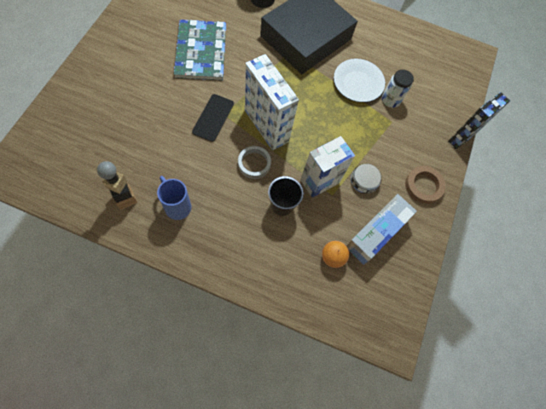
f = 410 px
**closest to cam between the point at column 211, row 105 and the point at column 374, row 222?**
point at column 374, row 222

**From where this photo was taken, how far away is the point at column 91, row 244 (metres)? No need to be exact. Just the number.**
2.0

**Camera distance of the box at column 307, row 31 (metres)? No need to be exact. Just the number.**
1.3

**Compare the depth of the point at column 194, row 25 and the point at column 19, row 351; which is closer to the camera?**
point at column 194, row 25

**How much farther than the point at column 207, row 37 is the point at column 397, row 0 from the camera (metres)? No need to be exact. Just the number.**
1.2

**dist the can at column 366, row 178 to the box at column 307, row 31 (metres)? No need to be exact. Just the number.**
0.5

